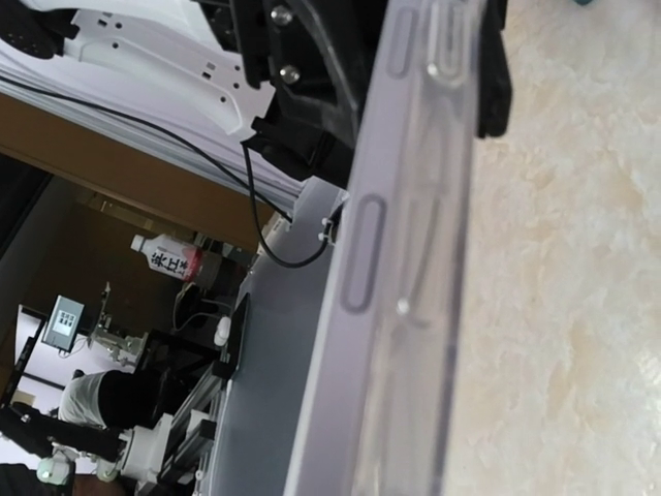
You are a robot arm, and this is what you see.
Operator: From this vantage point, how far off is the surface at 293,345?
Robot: approximately 62.4 cm
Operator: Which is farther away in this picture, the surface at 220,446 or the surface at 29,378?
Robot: the surface at 29,378
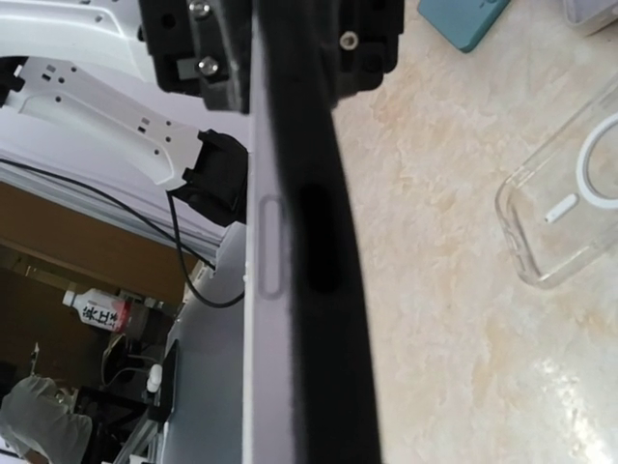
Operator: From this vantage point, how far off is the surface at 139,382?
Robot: approximately 356.3 cm
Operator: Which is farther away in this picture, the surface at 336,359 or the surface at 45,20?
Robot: the surface at 45,20
